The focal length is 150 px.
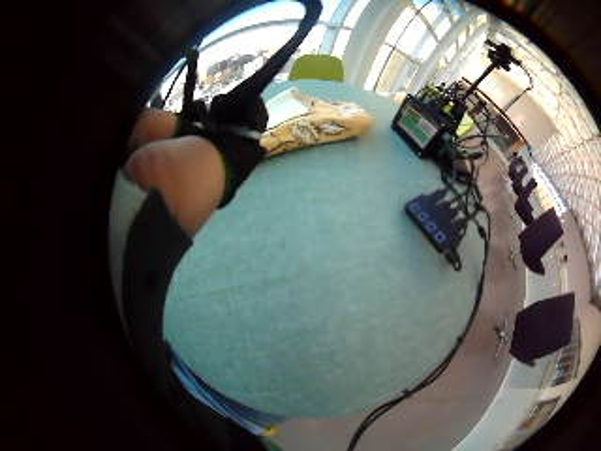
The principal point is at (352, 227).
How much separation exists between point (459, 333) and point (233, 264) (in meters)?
0.333

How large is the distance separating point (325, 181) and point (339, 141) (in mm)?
106

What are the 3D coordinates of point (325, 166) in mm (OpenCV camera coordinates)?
(-41, -95, 225)

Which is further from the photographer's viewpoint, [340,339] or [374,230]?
[374,230]

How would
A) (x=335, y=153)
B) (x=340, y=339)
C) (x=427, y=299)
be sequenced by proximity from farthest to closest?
(x=335, y=153) → (x=427, y=299) → (x=340, y=339)

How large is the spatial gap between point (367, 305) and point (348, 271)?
4.4cm

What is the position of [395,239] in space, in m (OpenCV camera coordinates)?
(0.058, 0.016, 0.202)

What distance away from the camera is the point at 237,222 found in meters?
0.156

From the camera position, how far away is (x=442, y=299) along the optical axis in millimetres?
184

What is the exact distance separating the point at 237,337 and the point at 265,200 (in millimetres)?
169

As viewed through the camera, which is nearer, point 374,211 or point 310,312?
point 310,312

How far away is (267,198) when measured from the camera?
17.9 cm

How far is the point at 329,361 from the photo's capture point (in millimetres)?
120

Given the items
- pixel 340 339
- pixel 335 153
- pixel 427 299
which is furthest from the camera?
pixel 335 153

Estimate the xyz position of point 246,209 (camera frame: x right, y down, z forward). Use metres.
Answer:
(-0.134, -0.023, 0.166)

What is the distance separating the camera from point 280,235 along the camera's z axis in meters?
0.165

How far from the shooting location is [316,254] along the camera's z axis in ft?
0.548

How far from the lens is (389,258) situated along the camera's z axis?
0.188 m

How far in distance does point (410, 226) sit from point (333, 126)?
0.211 m

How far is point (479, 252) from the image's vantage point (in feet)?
0.816

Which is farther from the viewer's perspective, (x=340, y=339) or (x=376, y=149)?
(x=376, y=149)

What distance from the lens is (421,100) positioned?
0.773 feet

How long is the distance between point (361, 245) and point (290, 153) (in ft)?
0.613
